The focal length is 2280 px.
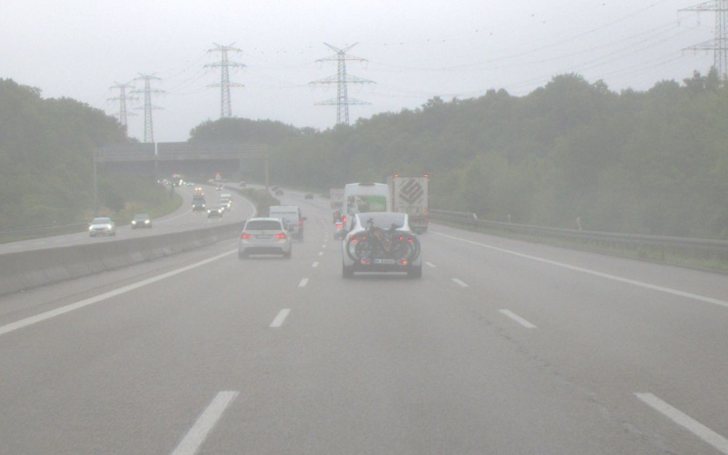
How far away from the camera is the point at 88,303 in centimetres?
3743

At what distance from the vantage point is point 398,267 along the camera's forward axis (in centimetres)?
5220

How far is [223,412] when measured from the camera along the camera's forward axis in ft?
57.2

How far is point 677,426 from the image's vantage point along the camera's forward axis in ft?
53.3
